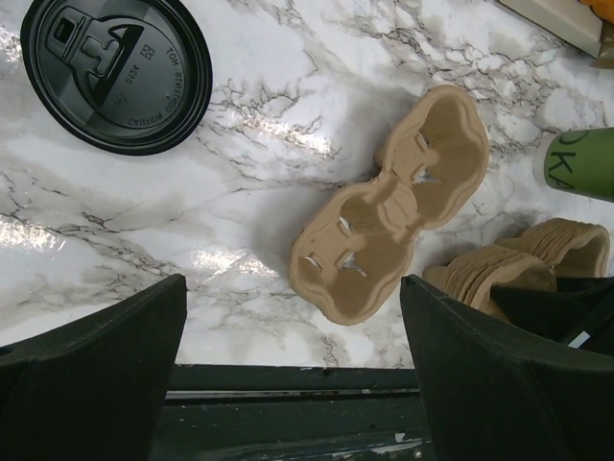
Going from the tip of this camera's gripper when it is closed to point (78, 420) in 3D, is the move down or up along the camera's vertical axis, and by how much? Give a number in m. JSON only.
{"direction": "down", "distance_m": 0.021}

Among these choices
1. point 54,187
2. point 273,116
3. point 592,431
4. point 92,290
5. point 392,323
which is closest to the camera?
point 592,431

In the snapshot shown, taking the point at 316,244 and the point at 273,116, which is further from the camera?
the point at 316,244

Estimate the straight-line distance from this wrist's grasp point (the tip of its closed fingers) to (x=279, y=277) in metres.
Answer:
0.172

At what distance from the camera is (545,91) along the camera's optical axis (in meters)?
0.417

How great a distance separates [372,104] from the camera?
0.319 m

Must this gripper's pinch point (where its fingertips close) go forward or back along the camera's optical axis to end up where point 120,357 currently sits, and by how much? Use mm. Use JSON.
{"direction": "back", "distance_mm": 53}

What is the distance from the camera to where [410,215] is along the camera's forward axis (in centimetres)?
31.0

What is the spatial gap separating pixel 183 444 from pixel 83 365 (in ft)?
0.930

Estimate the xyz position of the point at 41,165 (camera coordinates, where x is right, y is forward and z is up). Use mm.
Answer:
(-162, 225, 42)

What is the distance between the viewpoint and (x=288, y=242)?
315 millimetres

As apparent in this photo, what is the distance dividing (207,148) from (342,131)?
0.113m

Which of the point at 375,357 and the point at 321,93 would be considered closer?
the point at 321,93

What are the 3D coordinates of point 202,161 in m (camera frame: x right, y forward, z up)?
(-0.076, 0.267, 0.052)

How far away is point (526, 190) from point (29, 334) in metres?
0.499

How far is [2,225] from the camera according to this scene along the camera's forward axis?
0.223 metres

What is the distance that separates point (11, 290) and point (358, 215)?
248mm

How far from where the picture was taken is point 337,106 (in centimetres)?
30.5

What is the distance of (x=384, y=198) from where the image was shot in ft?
0.975

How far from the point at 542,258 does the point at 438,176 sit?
13.3 centimetres

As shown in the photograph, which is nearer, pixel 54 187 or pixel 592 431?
pixel 592 431

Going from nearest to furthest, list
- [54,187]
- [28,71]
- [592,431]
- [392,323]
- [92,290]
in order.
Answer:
[592,431] < [28,71] < [54,187] < [92,290] < [392,323]

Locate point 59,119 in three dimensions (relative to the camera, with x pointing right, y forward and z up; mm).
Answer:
(-128, 190, 59)

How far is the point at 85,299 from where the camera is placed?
0.832 ft

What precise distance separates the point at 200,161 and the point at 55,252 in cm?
11.0

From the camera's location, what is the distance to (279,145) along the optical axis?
0.291 meters

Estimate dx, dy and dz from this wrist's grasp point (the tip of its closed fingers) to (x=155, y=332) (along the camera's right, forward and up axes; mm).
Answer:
(-42, -31, -12)
